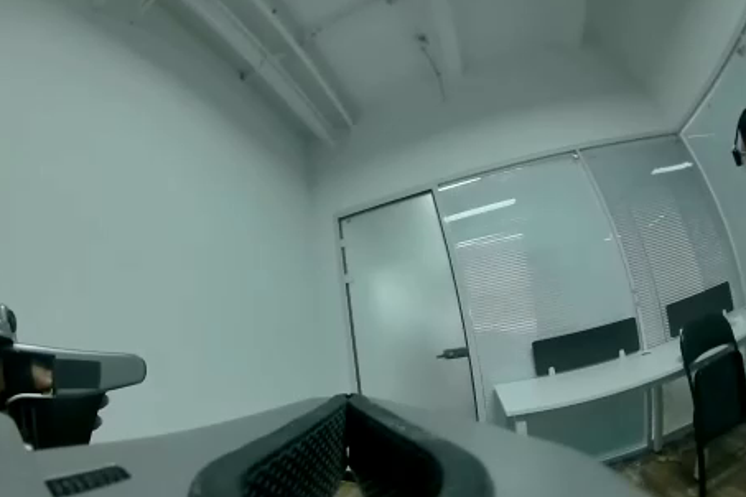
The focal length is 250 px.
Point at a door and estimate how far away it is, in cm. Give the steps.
Location: (400, 301)
Edges: (350, 318), (458, 303)
Size in the image = √((458 − 350)² + (318 − 303)²) = 109 px
True size ≈ 88.7 cm
Distance = focal length × true size / size in the image = 250 × 88.7 / 109 = 203.4 cm
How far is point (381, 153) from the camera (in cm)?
231.3
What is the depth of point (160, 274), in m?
1.007
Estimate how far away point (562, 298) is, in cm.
145.0
